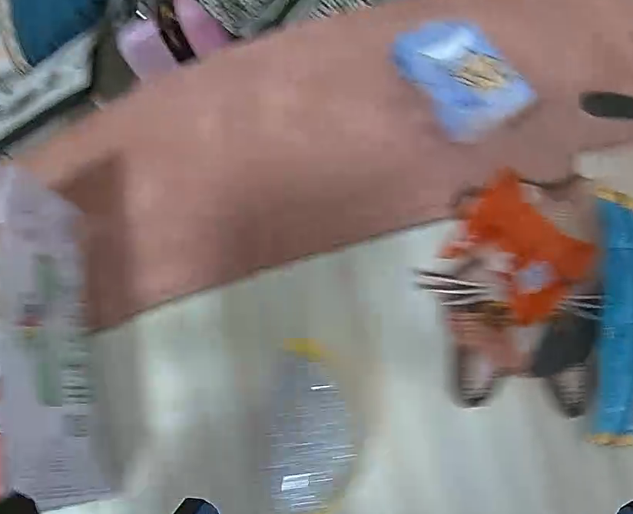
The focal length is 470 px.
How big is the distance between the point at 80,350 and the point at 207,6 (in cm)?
76.7

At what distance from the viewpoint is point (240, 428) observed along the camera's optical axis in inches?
11.87

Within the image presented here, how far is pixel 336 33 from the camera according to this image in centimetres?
40.5

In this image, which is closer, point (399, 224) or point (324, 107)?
point (399, 224)

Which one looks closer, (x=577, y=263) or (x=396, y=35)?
(x=577, y=263)

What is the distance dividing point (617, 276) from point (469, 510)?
0.181 meters

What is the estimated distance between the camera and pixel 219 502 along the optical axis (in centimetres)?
28.8

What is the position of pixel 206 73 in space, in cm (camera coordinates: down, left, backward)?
(-17.8, 11.0, -42.2)

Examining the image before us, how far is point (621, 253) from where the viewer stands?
26.7cm

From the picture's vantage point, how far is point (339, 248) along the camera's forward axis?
0.328 metres

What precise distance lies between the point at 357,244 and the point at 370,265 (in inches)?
0.71

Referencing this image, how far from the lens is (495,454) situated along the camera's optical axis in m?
0.258

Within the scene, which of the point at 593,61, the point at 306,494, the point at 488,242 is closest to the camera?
the point at 306,494

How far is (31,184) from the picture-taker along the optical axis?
327 millimetres

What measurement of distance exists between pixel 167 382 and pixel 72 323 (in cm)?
9.5

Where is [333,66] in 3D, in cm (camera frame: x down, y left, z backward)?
(-16.6, -0.8, -39.0)

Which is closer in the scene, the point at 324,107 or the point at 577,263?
the point at 577,263

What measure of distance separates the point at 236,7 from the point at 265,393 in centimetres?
84.9

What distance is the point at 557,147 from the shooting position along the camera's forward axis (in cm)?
32.0

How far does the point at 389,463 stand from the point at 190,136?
307 millimetres

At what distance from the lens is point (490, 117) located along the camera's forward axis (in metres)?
0.319

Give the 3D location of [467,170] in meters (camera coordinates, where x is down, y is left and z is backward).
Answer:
(-0.066, -0.105, -0.328)

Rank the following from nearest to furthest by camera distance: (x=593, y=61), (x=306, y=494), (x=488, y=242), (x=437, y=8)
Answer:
(x=306, y=494)
(x=488, y=242)
(x=593, y=61)
(x=437, y=8)
